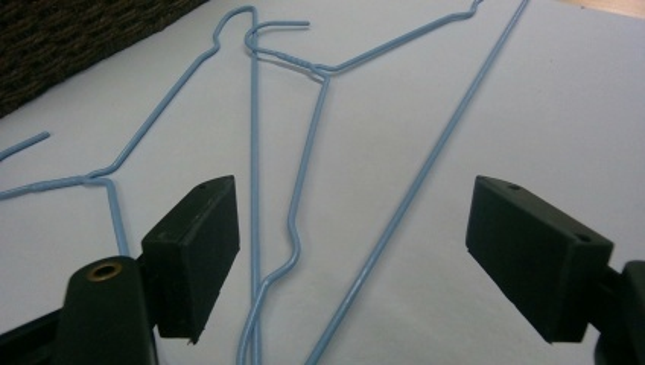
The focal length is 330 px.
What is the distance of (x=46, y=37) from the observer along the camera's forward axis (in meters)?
0.265

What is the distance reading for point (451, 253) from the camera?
6.95 inches

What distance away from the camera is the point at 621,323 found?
0.061 meters

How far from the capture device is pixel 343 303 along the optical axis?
0.166m

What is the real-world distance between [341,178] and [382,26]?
171mm

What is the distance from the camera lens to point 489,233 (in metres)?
0.090

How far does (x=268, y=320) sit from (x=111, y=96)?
0.233m

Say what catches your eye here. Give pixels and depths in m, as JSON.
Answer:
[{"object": "tabletop", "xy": [279, 151], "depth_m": 0.227}]

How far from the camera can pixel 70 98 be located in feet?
0.914

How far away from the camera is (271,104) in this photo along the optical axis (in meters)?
0.254

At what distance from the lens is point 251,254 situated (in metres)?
0.186

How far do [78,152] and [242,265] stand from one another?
0.163m

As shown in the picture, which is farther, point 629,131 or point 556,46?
point 556,46

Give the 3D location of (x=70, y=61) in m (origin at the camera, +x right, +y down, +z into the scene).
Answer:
(-0.218, -0.105, 0.285)

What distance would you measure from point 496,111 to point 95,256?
27.6 centimetres

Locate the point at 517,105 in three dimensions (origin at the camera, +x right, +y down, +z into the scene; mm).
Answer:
(139, -54, 233)

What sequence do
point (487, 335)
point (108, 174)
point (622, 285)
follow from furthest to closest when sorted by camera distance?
point (108, 174) → point (487, 335) → point (622, 285)

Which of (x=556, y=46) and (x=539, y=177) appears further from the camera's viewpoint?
(x=556, y=46)
